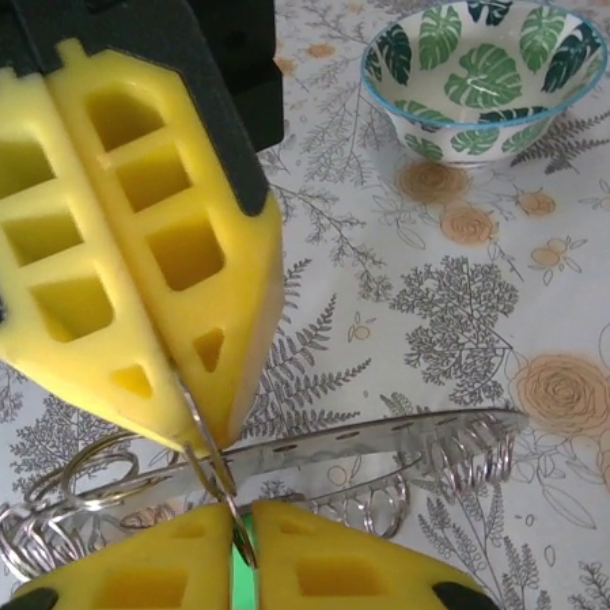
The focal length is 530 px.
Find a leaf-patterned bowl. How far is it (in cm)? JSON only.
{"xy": [472, 78], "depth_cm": 33.1}
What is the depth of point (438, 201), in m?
0.302
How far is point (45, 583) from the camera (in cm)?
6.5
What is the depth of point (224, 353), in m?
0.082
